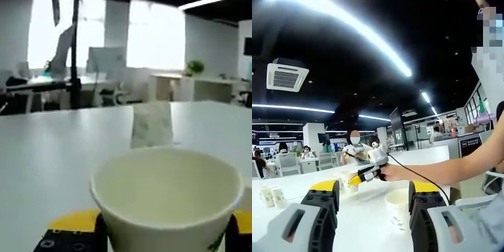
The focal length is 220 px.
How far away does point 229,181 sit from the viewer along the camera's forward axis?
103 mm

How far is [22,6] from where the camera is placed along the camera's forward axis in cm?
402.6

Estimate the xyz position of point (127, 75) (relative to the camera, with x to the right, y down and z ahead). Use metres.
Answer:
(0.012, -1.207, 5.262)

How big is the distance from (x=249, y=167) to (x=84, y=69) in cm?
478.4

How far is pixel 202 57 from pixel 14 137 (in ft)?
20.530

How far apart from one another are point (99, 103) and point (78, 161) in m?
2.294

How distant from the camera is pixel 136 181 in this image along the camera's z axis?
128mm

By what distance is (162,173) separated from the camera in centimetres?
13.1

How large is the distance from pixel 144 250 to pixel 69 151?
1.288ft

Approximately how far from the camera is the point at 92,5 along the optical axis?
4501mm

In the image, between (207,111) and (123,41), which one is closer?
(207,111)

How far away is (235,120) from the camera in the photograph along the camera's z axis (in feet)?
2.277

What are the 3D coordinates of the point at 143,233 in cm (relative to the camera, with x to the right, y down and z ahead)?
(0.6, 4.3, 8.0)

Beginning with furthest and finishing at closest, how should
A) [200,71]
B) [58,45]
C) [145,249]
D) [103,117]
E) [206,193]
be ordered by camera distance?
[200,71]
[58,45]
[103,117]
[206,193]
[145,249]

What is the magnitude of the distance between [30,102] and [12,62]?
2881 mm

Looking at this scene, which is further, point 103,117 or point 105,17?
point 105,17

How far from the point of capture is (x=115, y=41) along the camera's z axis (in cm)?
500.1

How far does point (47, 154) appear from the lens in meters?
0.434

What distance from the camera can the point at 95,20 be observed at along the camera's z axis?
4.623m

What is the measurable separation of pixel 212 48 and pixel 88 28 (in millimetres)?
3714

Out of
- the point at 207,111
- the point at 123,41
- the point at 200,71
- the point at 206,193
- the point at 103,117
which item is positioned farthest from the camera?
the point at 123,41

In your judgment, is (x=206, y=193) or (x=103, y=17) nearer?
(x=206, y=193)

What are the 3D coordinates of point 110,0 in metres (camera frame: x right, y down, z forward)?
(-0.470, -2.970, 4.697)
